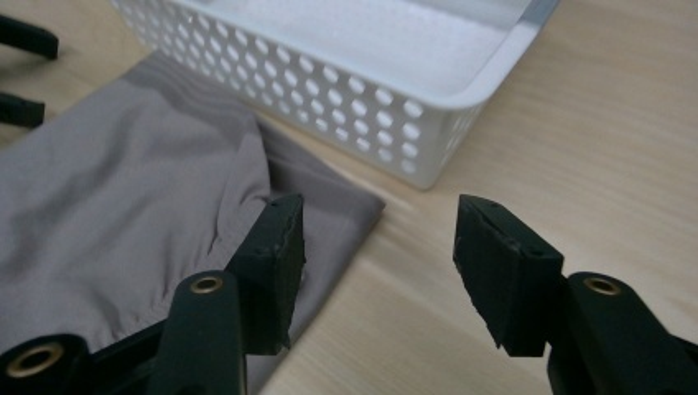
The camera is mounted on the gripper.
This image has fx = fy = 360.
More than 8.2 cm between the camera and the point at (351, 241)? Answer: Yes
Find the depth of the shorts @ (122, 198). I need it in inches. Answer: Its depth is about 8.4 in.
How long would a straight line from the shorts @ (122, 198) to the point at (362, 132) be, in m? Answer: Best guess: 0.150 m.
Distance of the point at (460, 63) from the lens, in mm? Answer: Depth: 268 mm.
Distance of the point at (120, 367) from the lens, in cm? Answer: It's 6.0 cm away.
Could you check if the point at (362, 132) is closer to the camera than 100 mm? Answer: No
